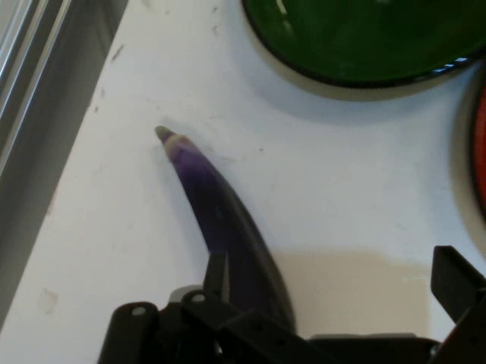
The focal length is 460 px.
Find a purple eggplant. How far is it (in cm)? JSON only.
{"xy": [228, 227], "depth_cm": 33.6}
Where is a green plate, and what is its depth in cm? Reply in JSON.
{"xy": [351, 43], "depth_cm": 36.0}
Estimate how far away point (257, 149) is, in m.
0.374
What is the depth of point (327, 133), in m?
0.357
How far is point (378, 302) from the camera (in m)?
0.326
